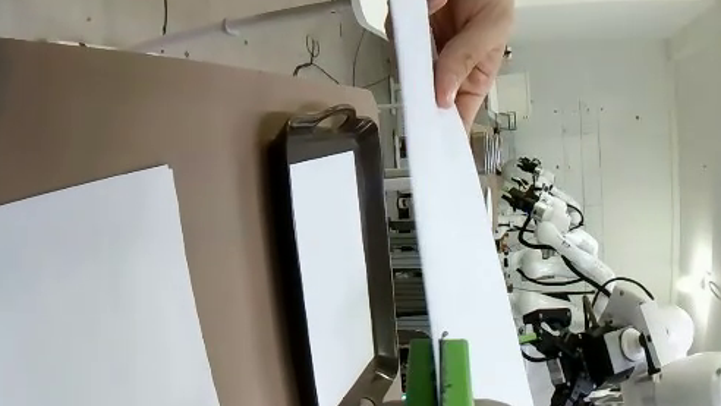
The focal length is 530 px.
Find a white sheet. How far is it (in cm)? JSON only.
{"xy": [327, 208], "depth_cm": 60.6}
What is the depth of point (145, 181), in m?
0.325
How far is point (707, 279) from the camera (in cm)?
402.2
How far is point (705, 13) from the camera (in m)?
3.536
